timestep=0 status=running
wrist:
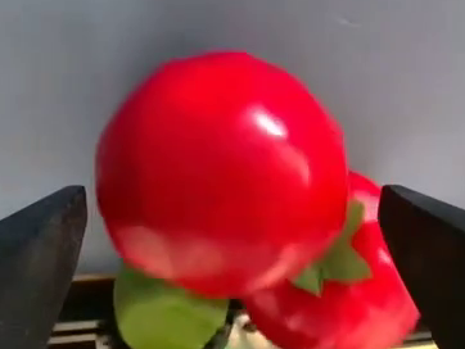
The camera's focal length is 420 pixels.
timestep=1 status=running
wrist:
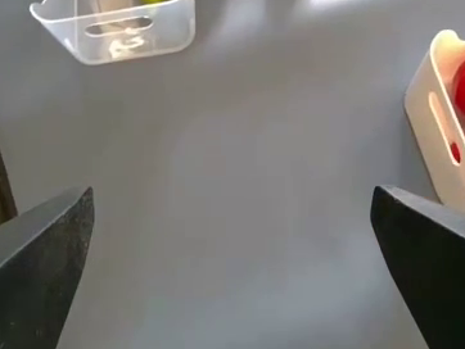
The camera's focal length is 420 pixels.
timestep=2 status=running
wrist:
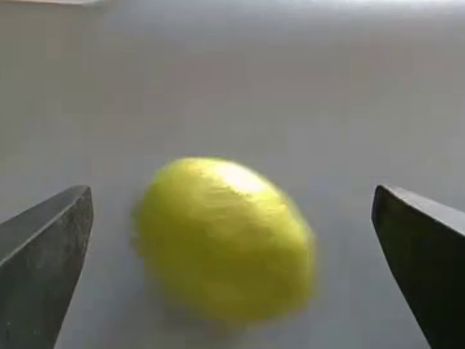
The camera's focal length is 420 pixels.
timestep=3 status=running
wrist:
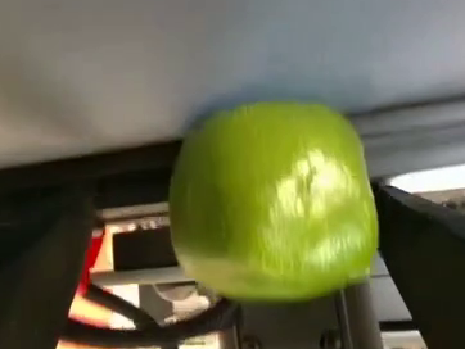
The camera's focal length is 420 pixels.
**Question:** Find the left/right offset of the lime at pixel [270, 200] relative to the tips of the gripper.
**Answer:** Right by 3 mm

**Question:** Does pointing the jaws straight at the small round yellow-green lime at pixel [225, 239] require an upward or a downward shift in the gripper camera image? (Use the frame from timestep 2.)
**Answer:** Down

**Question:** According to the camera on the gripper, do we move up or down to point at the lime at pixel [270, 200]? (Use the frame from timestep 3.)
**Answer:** Up

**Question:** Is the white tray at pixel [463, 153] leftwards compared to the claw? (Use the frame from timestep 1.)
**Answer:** No

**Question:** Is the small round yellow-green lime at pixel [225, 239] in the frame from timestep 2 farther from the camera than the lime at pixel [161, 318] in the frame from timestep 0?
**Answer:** No

